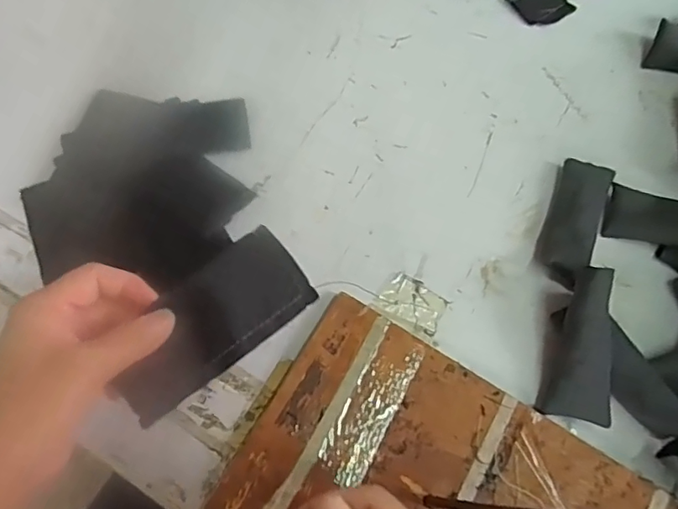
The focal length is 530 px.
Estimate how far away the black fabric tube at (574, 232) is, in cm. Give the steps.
Edges: (589, 163), (556, 281)
Physical size: about 9.7 cm
Size in the image = sqrt((589 - 556)^2 + (281 - 163)^2) = 123 px
Distance from the camera = focal length * physical size / size in the image = 530 * 9.7 / 123 = 41.8 cm
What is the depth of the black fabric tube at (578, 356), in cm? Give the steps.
Edges: (605, 268), (571, 418)
Physical size: about 10.6 cm
Size in the image = sqrt((605 - 571)^2 + (418 - 268)^2) = 154 px
Distance from the camera = focal length * physical size / size in the image = 530 * 10.6 / 154 = 36.5 cm
